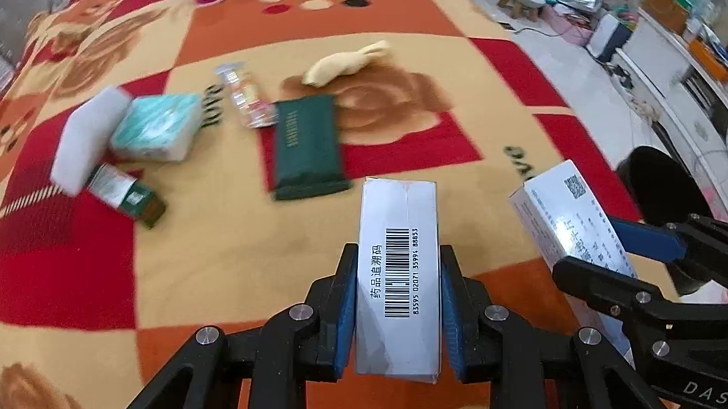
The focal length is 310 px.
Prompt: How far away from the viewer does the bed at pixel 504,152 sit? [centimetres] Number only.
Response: 24.2

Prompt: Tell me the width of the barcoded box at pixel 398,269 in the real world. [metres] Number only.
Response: 0.027

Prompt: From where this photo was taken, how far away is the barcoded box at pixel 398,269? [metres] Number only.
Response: 0.098

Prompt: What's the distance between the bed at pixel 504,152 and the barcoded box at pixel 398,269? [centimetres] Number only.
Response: 17.4

